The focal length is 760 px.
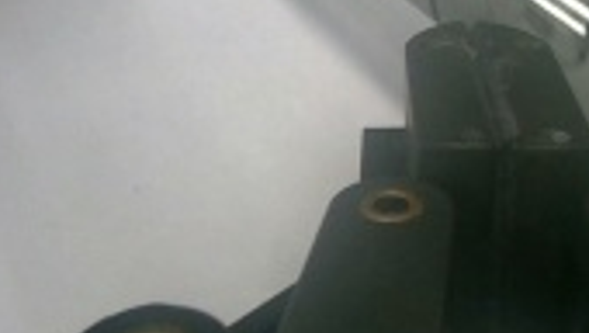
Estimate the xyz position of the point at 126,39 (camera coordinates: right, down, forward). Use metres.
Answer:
(-0.038, -0.030, 0.180)

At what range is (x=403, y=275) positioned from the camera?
6.5cm

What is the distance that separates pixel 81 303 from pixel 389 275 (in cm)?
10.0

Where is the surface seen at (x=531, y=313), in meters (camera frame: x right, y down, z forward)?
(0.026, 0.016, 0.082)

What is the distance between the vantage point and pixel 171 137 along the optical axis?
16.4 centimetres

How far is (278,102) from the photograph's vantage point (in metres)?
0.161

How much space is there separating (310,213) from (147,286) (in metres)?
0.033

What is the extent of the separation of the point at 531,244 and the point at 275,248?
7.3 centimetres

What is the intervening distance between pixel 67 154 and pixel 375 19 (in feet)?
0.235

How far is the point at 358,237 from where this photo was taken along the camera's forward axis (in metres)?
0.071

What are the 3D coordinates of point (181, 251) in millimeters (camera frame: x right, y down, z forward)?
(-20, 16, 151)

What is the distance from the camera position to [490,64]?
9.5 cm

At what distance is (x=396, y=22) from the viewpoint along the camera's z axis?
16.2 cm

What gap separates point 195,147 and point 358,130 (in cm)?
3.4

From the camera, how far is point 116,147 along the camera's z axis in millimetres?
167

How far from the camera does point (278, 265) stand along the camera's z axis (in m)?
0.144

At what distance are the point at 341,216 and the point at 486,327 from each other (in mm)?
23

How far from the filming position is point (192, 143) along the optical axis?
16.2 centimetres
